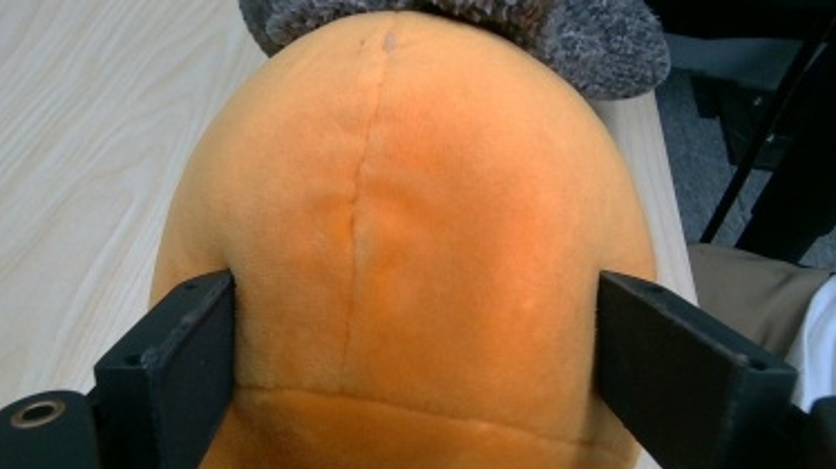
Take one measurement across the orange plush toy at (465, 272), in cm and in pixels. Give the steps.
True size ≈ 10.3 cm
Endpoints: (157, 272), (651, 272)
Size in the image = 651 − 157 = 494 px
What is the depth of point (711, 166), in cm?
112.6
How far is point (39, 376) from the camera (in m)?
0.163
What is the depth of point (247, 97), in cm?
9.7
